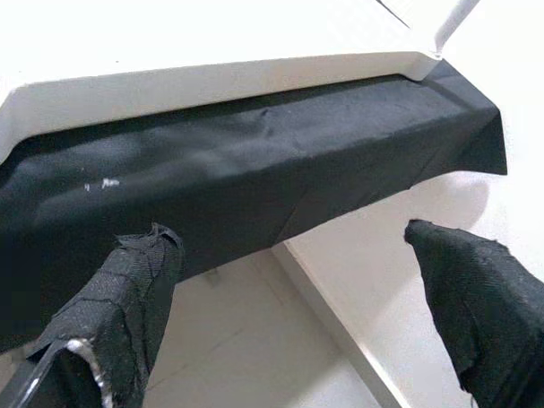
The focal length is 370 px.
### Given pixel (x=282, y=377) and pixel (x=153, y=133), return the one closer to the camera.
pixel (x=153, y=133)

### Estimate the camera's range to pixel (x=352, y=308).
91.5cm

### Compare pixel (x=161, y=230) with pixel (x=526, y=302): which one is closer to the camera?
pixel (x=526, y=302)

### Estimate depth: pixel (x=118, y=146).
21.1cm

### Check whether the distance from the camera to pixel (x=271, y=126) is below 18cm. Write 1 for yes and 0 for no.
0

